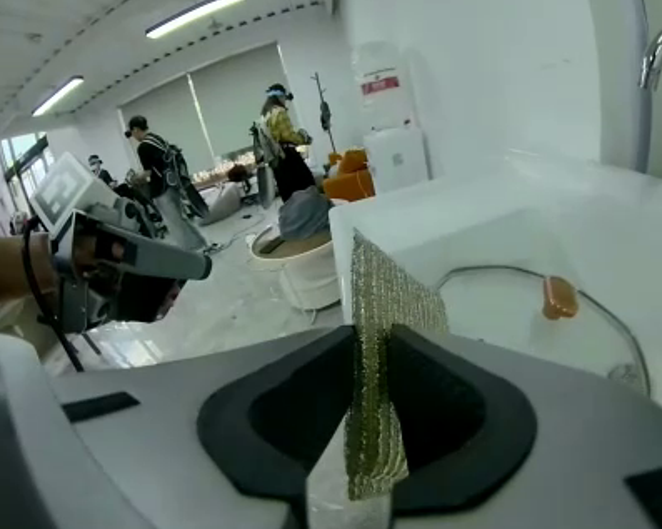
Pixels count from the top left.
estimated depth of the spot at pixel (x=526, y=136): 0.449 m.
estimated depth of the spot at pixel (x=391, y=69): 0.989 m.
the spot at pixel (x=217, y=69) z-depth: 3.365 m.
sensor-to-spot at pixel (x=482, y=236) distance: 0.378 m.
